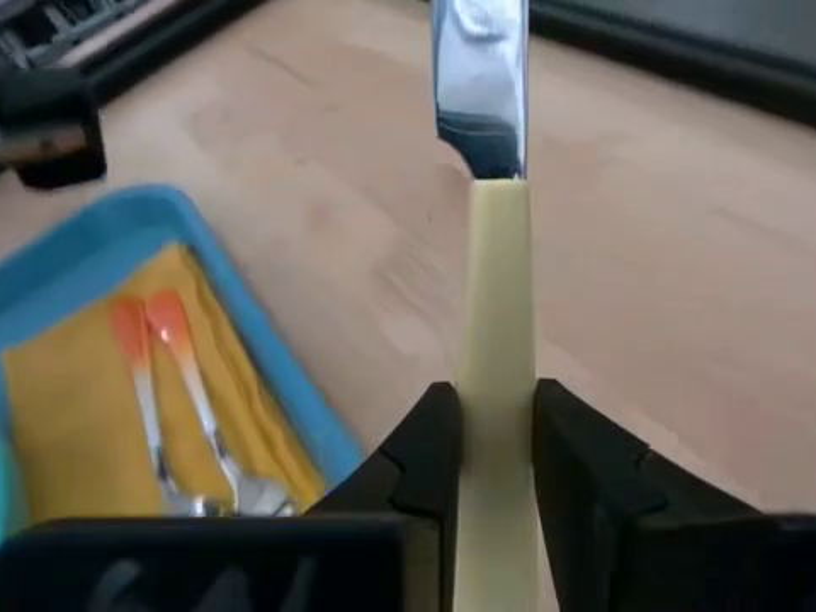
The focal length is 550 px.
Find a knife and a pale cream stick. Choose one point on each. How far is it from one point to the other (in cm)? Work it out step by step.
Knife: at (480, 26), depth ≈ 10.5 cm
Pale cream stick: at (495, 376), depth ≈ 9.7 cm
Offset across the image ≈ 6.6 cm
Depth offset = 10.5 − 9.7 = 0.8 cm
Distance = √(offset across the image² + depth offset²) = √(6.6² + 0.8²) = 6.6 cm
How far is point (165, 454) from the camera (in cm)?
23.6
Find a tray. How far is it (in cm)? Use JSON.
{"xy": [80, 260], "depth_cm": 34.9}
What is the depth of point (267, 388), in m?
0.241
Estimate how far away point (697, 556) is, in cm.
4.5
